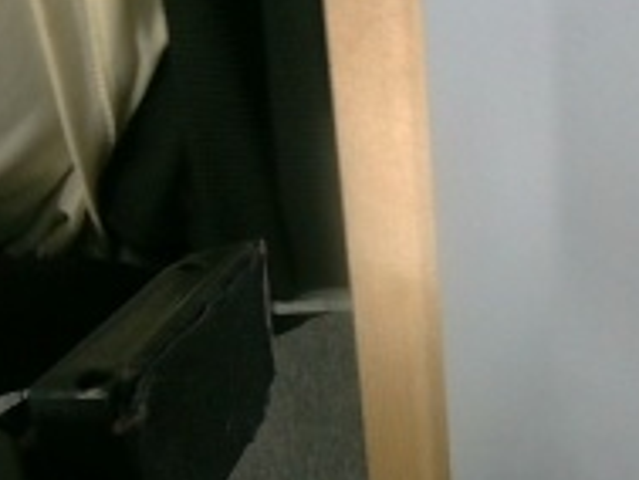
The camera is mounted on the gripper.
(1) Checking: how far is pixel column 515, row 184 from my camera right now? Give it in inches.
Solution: 8.0 in
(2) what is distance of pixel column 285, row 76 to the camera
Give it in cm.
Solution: 28.2 cm
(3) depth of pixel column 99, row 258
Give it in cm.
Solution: 35.1 cm
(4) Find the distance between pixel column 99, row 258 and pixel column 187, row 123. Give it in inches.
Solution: 3.6 in
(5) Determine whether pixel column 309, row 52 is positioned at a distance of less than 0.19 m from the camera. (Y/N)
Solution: N
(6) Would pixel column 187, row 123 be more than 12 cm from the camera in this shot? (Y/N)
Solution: Y
